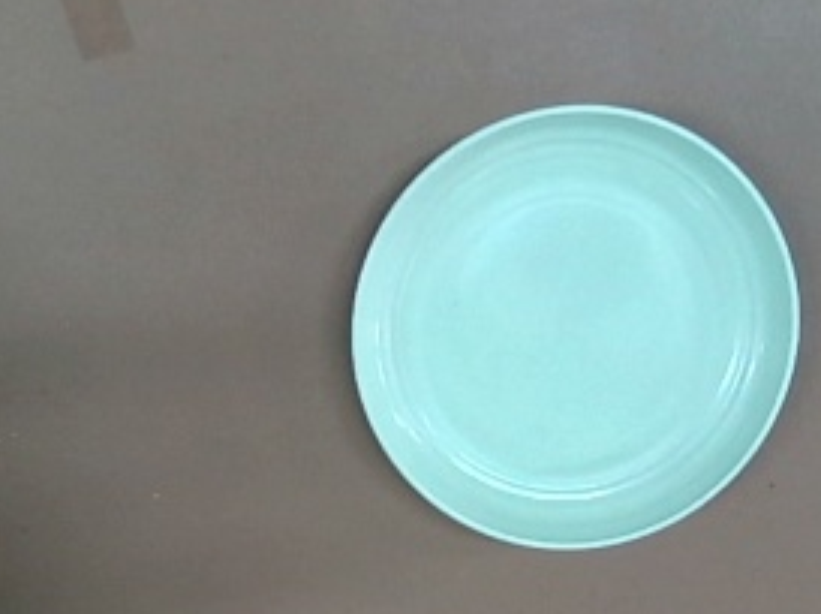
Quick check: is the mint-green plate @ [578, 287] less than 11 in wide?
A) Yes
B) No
A
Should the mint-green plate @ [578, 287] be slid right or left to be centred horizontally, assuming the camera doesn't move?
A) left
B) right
A
